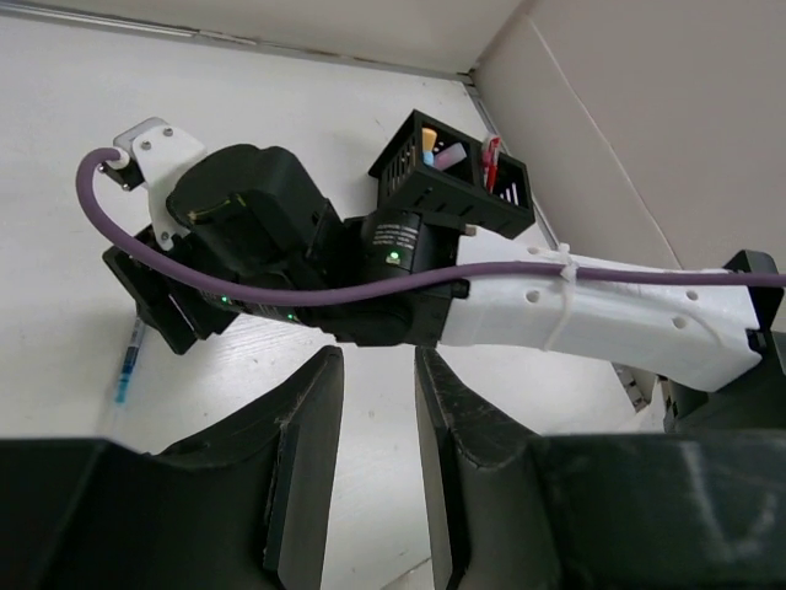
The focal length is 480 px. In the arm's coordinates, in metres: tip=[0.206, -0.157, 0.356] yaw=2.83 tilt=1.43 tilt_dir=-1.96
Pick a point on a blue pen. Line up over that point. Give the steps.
Blue pen: pixel (138, 334)
Going straight down, the gripper lands at: (193, 496)
Error right in the image ≈ -0.076 m
Error up in the image ≈ 0.133 m
Image right, in the arm's axes = (cos(yaw), sin(yaw)) = (cos(2.83), sin(2.83)) = (-0.952, 0.307)
Image up, in the arm's axes = (-sin(yaw), cos(yaw)) = (-0.307, -0.952)
Move = error right · image right + error up · image up = -0.076 · (-0.952, 0.307) + 0.133 · (-0.307, -0.952) = (0.032, -0.150) m
Goal = tip + move = (0.206, -0.157) + (0.032, -0.150) = (0.238, -0.307) m
Distance to move = √(0.032² + (-0.150)²) = 0.153 m
Already lined up (within 0.02 m)? 0.153 ≥ 0.02, so no
